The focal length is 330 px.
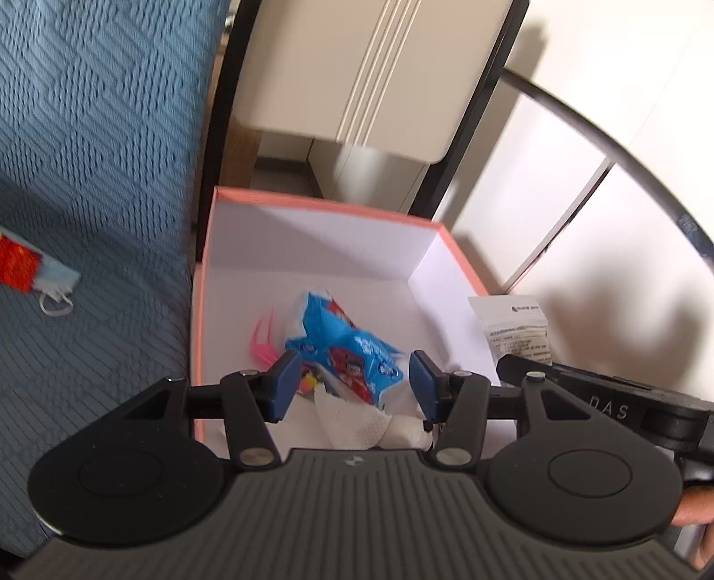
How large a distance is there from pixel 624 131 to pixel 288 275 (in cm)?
50.1

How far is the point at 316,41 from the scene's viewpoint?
290 millimetres

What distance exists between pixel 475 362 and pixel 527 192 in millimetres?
262

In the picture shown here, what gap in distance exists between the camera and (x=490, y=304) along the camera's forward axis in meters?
0.236

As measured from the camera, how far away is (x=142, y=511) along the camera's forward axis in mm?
39

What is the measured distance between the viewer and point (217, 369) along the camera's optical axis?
31.7 centimetres

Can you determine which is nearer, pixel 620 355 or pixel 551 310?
pixel 620 355

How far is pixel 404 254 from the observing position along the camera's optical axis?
48.4cm

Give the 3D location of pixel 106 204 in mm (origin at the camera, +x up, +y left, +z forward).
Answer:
(94, 299, 314)

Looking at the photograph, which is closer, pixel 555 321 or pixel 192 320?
pixel 192 320

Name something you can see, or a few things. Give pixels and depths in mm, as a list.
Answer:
- box (312, 203): 387 mm

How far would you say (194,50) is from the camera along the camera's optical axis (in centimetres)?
23.5

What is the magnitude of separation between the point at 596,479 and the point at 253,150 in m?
0.936

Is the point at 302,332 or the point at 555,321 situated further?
the point at 555,321

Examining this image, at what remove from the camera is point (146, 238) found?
0.359 meters

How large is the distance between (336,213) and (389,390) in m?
0.214

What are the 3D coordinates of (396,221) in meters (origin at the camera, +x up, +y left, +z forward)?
(0.079, -0.054, 0.437)

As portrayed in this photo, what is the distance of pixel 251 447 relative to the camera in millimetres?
63
